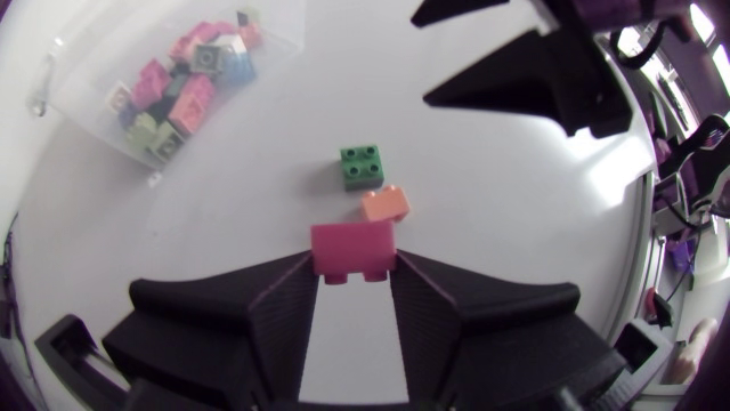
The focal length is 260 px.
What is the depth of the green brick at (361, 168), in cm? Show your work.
Actual size ≈ 3.2 cm
Endpoints: (342, 171), (382, 165)
Size in the image = sqrt((382 - 342)^2 + (171 - 165)^2) = 40 px
Distance = focal length * actual size / size in the image = 260 * 3.2 / 40 = 20.8 cm
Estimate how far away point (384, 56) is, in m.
0.282
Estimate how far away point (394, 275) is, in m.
0.097
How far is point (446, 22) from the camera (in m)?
0.322
